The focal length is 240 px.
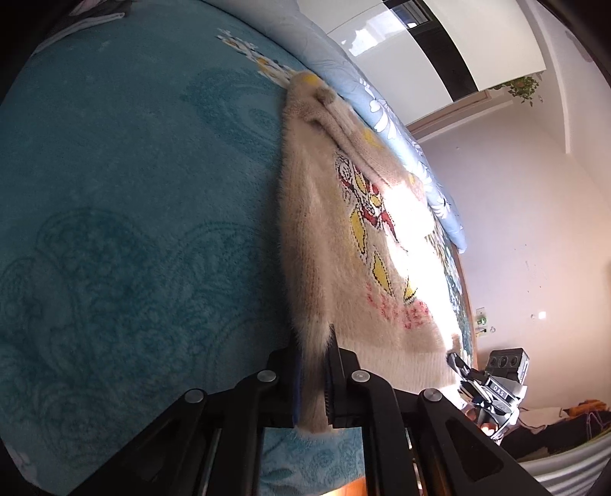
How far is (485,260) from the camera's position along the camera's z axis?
1.74 meters

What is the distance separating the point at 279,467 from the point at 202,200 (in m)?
0.17

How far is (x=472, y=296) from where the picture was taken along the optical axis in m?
1.72

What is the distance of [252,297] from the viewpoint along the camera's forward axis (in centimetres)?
13.3

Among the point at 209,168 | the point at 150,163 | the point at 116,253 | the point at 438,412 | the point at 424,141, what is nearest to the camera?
the point at 438,412

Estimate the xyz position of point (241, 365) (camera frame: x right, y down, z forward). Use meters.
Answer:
(-0.036, 0.051, 0.113)

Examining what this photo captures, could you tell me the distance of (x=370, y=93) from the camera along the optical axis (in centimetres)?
49.7

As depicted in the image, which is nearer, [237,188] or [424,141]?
[237,188]

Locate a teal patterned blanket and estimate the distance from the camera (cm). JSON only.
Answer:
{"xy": [134, 213], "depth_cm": 9.3}

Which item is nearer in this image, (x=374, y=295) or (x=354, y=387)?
(x=354, y=387)

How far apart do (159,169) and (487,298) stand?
2.25 metres

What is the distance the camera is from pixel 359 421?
0.07 m

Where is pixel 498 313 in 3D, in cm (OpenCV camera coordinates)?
(161.1, 37.9, 149.3)

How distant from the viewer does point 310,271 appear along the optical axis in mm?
132

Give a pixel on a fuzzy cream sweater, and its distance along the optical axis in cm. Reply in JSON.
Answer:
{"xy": [337, 244], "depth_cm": 18.0}

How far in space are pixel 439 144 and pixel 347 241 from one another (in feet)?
11.41

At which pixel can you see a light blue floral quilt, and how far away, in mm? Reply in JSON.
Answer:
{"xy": [382, 111], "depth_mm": 509}

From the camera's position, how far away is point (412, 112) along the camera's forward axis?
1.49m

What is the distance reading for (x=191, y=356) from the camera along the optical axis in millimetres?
96

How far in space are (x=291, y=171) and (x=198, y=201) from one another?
8.4 cm
